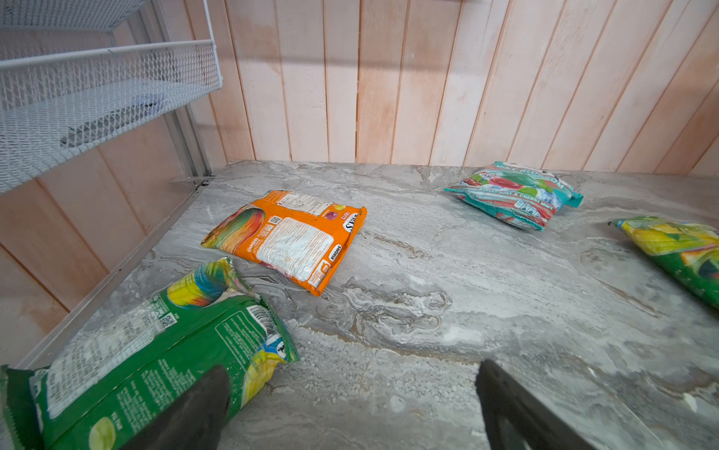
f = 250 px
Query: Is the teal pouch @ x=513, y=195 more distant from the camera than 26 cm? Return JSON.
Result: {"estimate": true}
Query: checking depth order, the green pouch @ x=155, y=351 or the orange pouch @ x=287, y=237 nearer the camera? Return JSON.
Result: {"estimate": "green pouch"}
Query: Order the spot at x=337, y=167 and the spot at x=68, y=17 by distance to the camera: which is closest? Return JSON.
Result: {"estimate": "spot at x=68, y=17"}
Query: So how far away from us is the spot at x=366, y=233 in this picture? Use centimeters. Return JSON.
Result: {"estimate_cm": 32.2}
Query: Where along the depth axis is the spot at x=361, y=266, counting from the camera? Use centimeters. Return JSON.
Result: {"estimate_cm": 28.1}
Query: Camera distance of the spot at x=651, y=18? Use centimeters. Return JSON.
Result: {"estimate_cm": 35.5}
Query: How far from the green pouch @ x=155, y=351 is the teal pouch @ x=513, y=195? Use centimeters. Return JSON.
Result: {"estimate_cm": 40.7}
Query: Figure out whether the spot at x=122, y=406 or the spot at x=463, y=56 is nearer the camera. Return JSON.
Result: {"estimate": "spot at x=122, y=406"}
